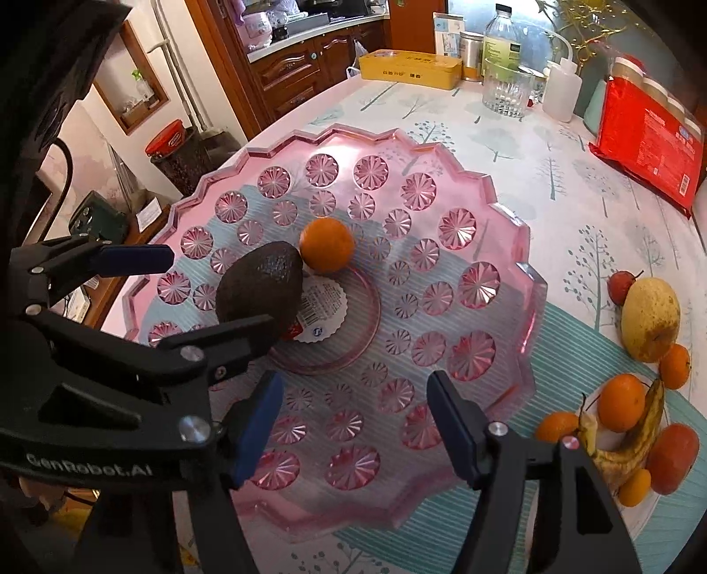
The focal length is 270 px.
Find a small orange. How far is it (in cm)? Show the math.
Position in the image: (327, 246)
Opposite edges: (306, 225), (346, 264)
Apparent size = sqrt((346 - 306)^2 + (264 - 225)^2) = 56 px
True size: about 4.0 cm
Depth = focal length * true size / apparent size = 270 * 4.0 / 56 = 19.3 cm
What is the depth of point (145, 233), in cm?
88.3
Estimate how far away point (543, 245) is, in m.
0.199
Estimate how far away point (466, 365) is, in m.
0.130
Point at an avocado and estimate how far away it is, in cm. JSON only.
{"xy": [264, 284], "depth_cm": 16.2}
